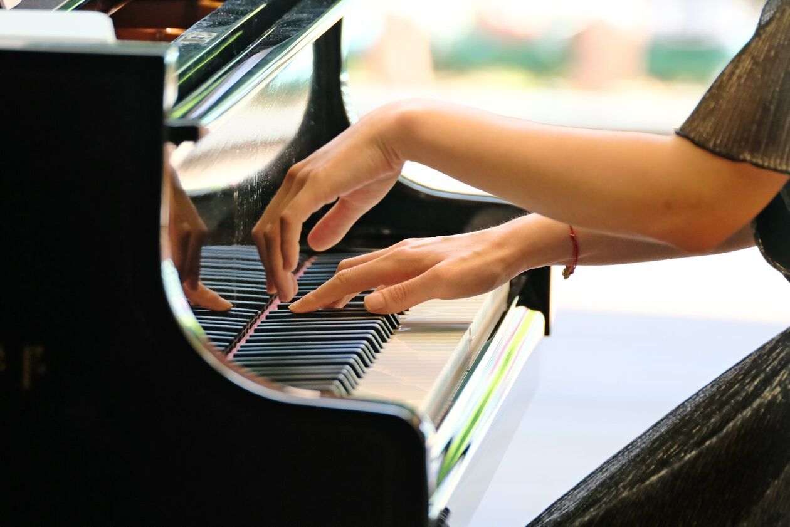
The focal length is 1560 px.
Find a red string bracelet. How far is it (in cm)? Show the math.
Position in the image: (576, 255)
Edges: (568, 277), (573, 226)
Size in the image = sqrt((573 - 568)^2 + (277 - 226)^2) = 51 px
Actual size ≈ 4.3 cm
Depth = focal length * actual size / size in the image = 1560 * 4.3 / 51 = 131.5 cm
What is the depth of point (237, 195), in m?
1.23
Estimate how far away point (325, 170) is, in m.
1.05
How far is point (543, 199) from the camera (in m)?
1.02
